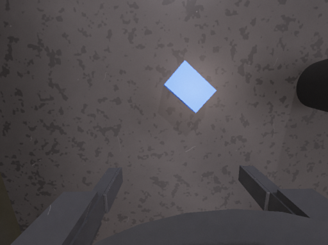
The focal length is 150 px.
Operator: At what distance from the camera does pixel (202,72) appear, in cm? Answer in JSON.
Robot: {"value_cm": 20.1}
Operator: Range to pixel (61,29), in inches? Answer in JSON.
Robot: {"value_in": 7.3}
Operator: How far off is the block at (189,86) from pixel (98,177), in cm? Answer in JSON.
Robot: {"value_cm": 18.8}
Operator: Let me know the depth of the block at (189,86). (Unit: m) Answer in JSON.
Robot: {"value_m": 0.177}
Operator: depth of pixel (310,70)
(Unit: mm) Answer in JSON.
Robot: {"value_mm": 192}
